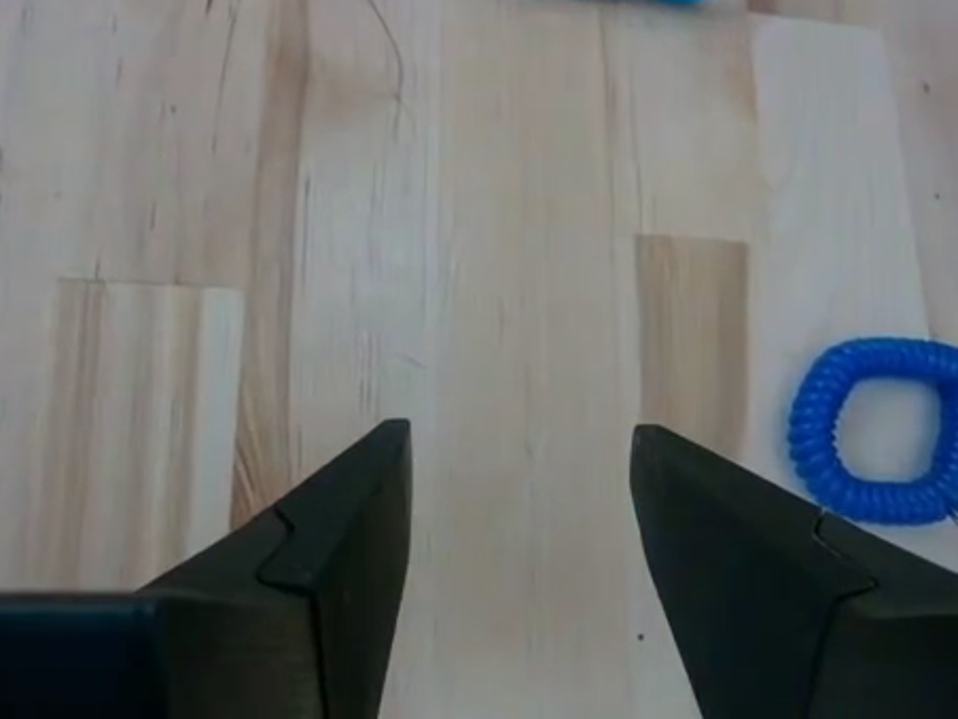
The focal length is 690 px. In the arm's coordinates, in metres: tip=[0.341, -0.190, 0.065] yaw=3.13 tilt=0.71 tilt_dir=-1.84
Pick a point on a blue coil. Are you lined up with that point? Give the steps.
Blue coil: pixel (916, 503)
Where the gripper would land if it went straight down: (458, 496)
Offset right in the image: about 0.109 m
Offset up in the image: about -0.001 m
Image right, in the arm's axes = (cos(yaw), sin(yaw)) = (cos(3.13), sin(3.13)) = (-1.000, 0.012)
Image up, in the arm's axes = (-sin(yaw), cos(yaw)) = (-0.012, -1.000)
Move = offset right * image right + offset up * image up = 0.109 * (-1.000, 0.012) + (-0.001) * (-0.012, -1.000) = (-0.109, 0.002) m
Target = tip + move = (0.341, -0.190) + (-0.109, 0.002) = (0.232, -0.188) m
Length of the move = sqrt((-0.109)^2 + 0.002^2) = 0.109 m
Lined up (within 0.02 m)? 0.109 >= 0.02, so no
